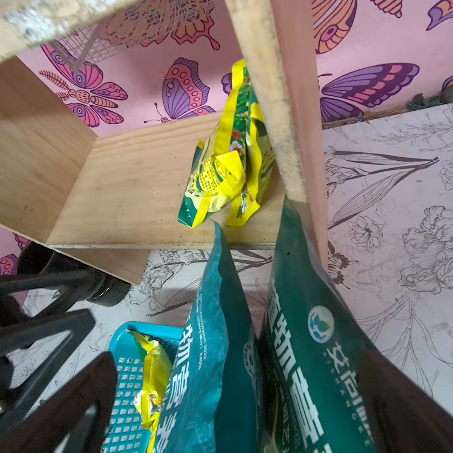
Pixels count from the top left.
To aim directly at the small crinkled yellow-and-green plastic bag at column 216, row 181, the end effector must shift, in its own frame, up.
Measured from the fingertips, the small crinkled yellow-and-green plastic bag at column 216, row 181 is 5.6 inches away.
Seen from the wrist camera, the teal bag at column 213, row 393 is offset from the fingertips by 0.6 inches to the left.
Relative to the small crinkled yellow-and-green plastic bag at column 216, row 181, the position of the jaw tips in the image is lower.
